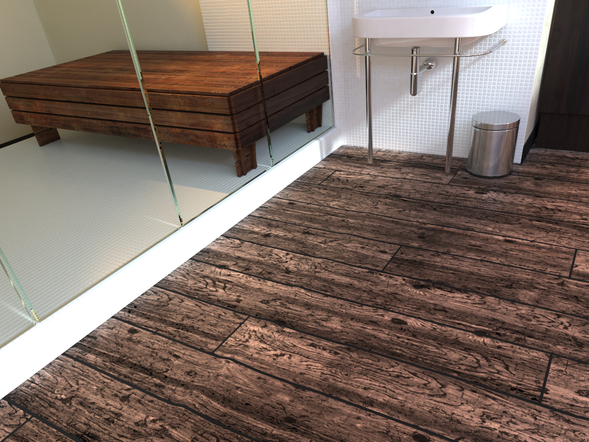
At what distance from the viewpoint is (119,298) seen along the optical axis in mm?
1818

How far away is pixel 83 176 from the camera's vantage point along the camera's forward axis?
5.27 feet

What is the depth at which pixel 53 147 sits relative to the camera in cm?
150

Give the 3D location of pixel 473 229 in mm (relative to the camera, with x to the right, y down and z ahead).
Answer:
(738, -50, 2100)

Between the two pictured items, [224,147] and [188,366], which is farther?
[224,147]

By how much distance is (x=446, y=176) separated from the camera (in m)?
2.58

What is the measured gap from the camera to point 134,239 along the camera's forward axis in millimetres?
1849

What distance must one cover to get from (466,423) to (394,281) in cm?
63

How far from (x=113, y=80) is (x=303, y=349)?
3.43ft

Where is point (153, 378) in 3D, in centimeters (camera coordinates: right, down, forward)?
(-42, 41, 153)

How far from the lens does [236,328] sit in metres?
1.69

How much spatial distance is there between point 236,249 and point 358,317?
0.68 m

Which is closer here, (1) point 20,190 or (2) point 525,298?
(1) point 20,190

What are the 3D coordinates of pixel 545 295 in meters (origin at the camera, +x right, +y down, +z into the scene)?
(0.83, 0.18, 1.69)

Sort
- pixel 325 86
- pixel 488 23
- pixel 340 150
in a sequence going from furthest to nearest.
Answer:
pixel 340 150 > pixel 325 86 > pixel 488 23

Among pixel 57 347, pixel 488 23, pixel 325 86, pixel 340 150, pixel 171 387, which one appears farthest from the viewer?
pixel 340 150

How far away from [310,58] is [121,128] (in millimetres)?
1296

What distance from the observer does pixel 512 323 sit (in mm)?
1589

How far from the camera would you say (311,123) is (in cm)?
279

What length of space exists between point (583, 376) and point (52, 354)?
158 cm

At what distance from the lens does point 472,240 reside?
2.03 meters

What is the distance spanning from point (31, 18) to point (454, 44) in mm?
1645

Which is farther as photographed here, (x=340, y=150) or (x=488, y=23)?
(x=340, y=150)
